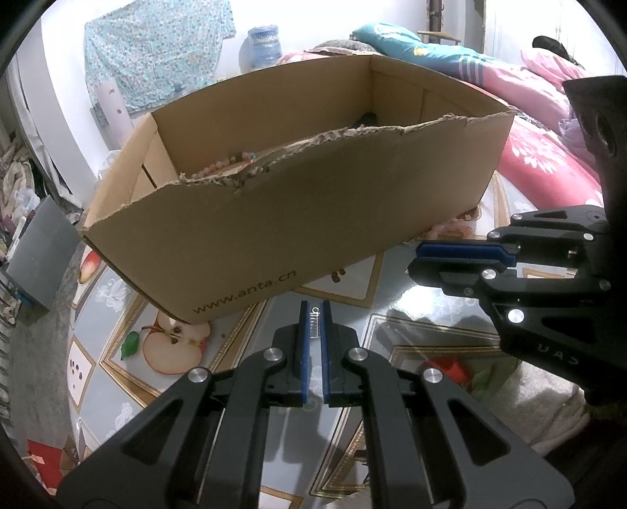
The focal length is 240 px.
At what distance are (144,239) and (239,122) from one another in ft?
0.763

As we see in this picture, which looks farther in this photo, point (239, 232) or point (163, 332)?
point (163, 332)

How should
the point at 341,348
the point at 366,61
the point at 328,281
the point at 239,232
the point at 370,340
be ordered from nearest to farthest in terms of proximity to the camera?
the point at 341,348 < the point at 239,232 < the point at 370,340 < the point at 328,281 < the point at 366,61

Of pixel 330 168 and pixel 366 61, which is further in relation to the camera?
pixel 366 61

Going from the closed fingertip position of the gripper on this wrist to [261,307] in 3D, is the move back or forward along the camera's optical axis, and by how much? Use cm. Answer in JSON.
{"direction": "forward", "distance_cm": 3.7}

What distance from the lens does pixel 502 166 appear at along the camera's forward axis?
24.7 cm

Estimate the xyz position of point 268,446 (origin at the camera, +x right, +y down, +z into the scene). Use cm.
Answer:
(-2.8, 11.9, 10.7)

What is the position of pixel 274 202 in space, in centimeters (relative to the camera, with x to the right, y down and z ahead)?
(-1.8, -2.1, 10.6)

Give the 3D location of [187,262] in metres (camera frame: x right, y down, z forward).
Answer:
(-0.065, 0.007, 0.111)

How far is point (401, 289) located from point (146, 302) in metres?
0.216

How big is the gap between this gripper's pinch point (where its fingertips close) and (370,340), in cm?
4.6

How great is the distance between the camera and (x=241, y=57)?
4.974ft

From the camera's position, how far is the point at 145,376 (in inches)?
5.26

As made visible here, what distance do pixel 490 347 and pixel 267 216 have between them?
17.2cm

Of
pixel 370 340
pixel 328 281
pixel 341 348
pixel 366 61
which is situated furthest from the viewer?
pixel 366 61

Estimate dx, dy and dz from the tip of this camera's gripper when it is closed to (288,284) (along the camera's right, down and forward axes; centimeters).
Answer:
(-1.9, -1.0, 3.6)

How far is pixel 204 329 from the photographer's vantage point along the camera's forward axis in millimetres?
159

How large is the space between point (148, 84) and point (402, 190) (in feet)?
7.374

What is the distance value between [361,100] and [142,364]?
40.0 centimetres

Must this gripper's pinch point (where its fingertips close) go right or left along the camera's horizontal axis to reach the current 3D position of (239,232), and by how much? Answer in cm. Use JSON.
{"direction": "left", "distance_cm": 3.6}

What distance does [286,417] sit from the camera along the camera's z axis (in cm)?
11.9

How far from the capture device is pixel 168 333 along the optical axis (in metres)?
0.157

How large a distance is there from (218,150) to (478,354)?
34.5 cm

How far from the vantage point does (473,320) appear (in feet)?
0.471

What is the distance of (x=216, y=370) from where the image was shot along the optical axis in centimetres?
14.0

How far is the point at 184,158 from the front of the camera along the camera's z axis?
25.8 centimetres

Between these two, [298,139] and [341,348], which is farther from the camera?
[298,139]
